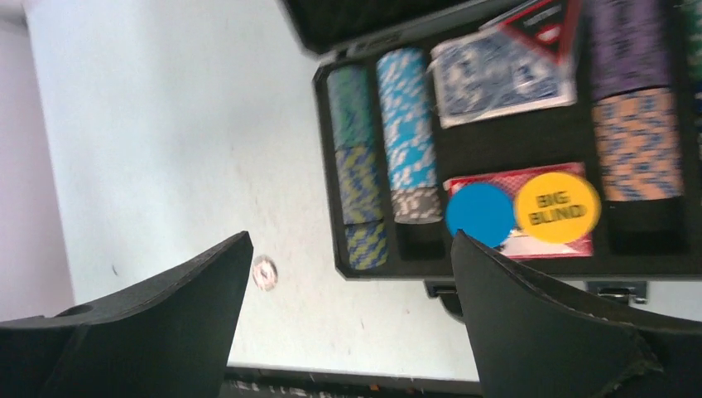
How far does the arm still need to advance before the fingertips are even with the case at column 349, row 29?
Something like 244 mm.
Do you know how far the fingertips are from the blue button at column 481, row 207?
Something like 154 mm.
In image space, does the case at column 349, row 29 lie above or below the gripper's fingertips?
In the picture, the case at column 349, row 29 is above the gripper's fingertips.
